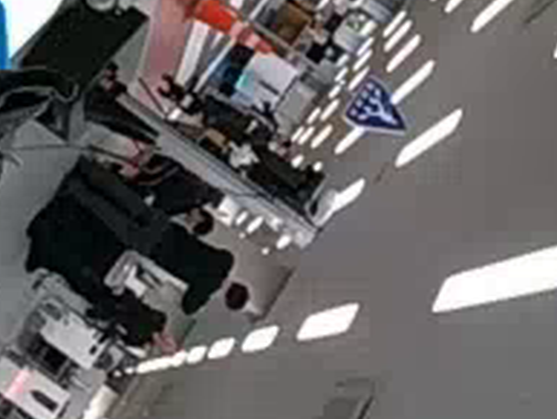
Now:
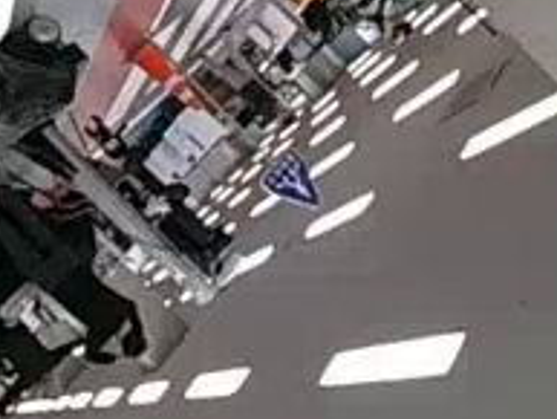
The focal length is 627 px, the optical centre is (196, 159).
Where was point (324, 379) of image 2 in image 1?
[437, 305]
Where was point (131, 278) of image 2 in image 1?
[226, 232]
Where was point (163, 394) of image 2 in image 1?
[274, 339]
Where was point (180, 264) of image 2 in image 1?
[275, 210]
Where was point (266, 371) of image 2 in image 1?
[376, 304]
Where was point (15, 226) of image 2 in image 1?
[106, 197]
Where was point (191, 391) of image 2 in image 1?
[303, 333]
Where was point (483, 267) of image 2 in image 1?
out of view
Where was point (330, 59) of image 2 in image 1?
out of view
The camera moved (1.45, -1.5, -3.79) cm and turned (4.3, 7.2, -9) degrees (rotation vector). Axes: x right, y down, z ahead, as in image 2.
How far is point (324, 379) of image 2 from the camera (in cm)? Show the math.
In image 1: (437, 305)
Lens distortion: small
Without the rotation = (437, 305) rotated by (-4.3, -7.2, 9) degrees = (326, 379)
Shift in x = 326 - 324 = 2 px, too small to triangulate
Estimated depth ≈ 409.1 cm
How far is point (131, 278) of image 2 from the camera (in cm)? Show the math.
In image 1: (226, 232)
Lens distortion: small
Without the rotation = (226, 232) rotated by (-4.3, -7.2, 9) degrees = (132, 278)
Shift in x = 132 - 131 = 1 px, too small to triangulate
Estimated depth ≈ 779.3 cm
